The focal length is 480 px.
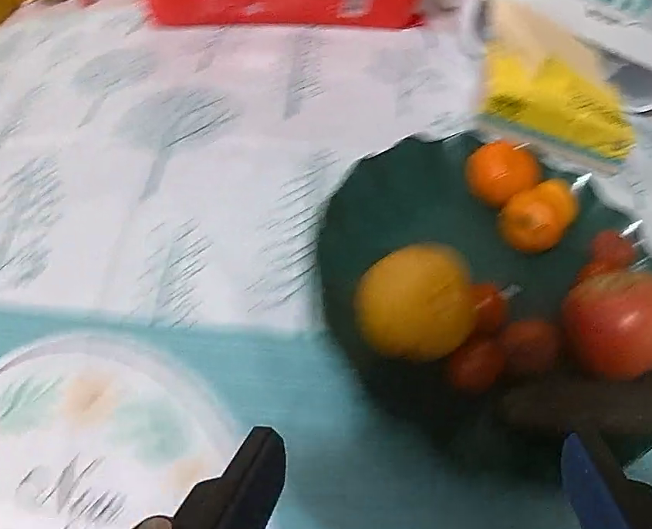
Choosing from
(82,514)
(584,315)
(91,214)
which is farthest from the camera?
(91,214)

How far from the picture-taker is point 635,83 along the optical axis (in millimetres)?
421

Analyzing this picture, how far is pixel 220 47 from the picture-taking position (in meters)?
0.413

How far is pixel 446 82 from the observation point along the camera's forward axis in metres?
0.413

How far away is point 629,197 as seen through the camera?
350mm

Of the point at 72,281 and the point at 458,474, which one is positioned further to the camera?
the point at 72,281

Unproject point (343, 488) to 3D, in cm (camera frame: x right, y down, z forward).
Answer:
(0.5, 10.3, 20.4)

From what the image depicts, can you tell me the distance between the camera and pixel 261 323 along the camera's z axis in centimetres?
25.2

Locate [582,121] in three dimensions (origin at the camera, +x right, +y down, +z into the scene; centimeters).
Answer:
(19.9, -12.1, 32.9)

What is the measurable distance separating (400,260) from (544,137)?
0.221m

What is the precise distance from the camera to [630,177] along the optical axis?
368 millimetres

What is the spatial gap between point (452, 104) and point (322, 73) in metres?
0.117

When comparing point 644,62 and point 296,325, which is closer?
point 296,325

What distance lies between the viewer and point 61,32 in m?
0.433

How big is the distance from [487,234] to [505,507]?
170mm

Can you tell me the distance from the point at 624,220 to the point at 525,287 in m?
0.109

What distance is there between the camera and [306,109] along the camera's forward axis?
0.363 m

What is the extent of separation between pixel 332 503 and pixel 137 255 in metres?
0.177

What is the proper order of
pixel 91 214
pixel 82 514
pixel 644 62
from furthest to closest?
1. pixel 644 62
2. pixel 91 214
3. pixel 82 514

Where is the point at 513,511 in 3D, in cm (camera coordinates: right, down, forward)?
(9.0, 12.3, 19.9)

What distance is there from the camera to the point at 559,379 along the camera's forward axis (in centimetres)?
21.1

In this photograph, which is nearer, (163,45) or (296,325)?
(296,325)

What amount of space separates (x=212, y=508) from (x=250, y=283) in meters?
0.188
